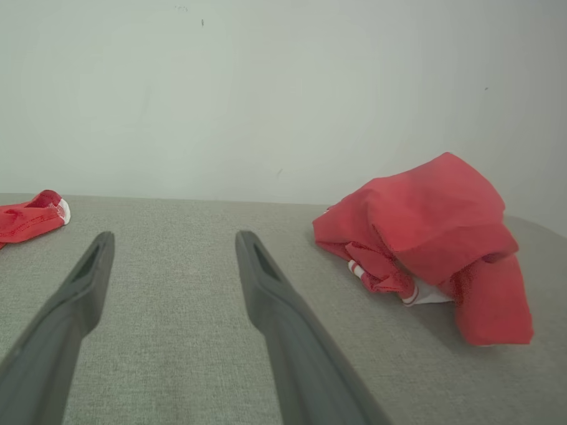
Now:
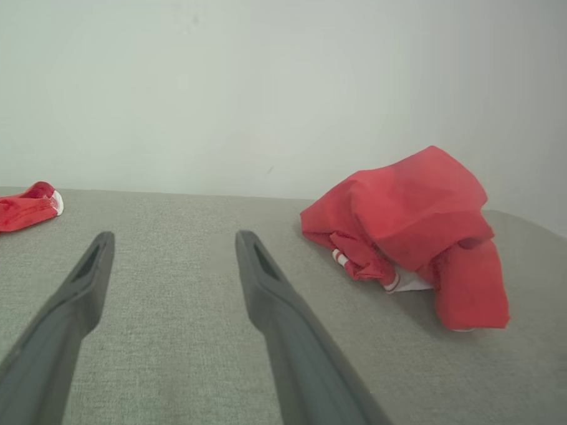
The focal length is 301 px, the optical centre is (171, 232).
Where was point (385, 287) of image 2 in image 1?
[403, 300]
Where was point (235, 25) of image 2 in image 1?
[243, 28]
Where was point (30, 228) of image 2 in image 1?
[37, 238]
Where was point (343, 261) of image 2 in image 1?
[359, 272]
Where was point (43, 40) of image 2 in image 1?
[47, 44]
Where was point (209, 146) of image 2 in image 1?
[215, 151]
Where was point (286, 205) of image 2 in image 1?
[296, 212]
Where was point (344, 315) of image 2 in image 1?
[363, 330]
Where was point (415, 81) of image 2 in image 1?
[424, 84]
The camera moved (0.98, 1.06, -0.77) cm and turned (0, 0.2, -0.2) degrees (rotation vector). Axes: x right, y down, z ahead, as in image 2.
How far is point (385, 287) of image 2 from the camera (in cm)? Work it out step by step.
In image 1: (403, 300)
Lens distortion: too large to triangulate
Depth ≈ 26.8 cm
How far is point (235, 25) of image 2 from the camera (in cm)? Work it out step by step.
In image 1: (243, 28)
Lens distortion: small
Corrected for the turn = (243, 28) rotated by (0, -0.2, 0.2) degrees = (243, 28)
Parallax in x = 243 - 235 = 8 px, too small to triangulate
Depth ≈ 49.6 cm
